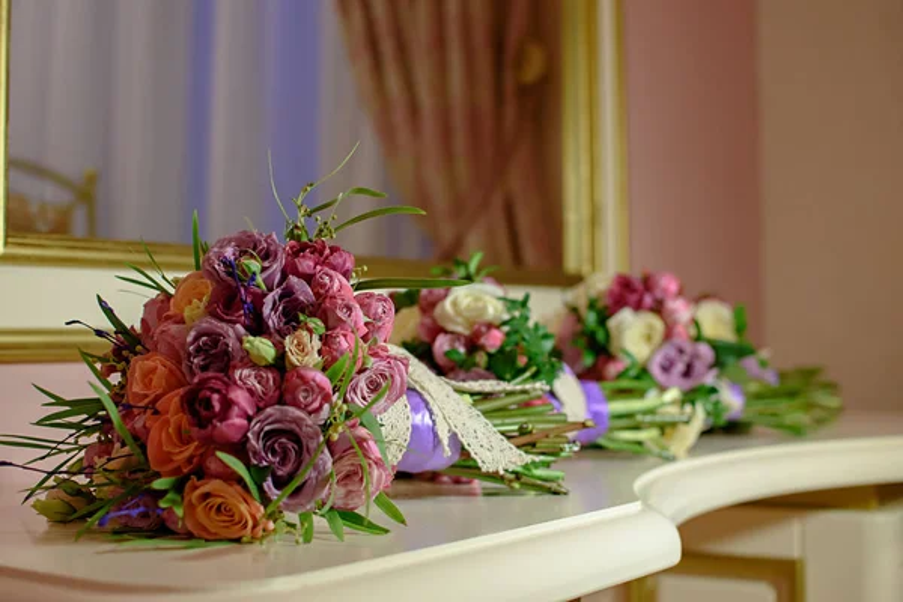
(1) which one closer to camera, the lace ribbon seen at <455, 417> or the purple rose seen at <289, 455>?
Solution: the purple rose
(2) Distance of the orange rose seen at <172, 438> from the lens?
Solution: 92 centimetres
(3) Estimate the physical length of the purple rose seen at <289, 455> from the picture.
Solution: 7 centimetres
(4) What is the distance between the camera and the bouquet seen at <679, 366>?
Solution: 153 centimetres
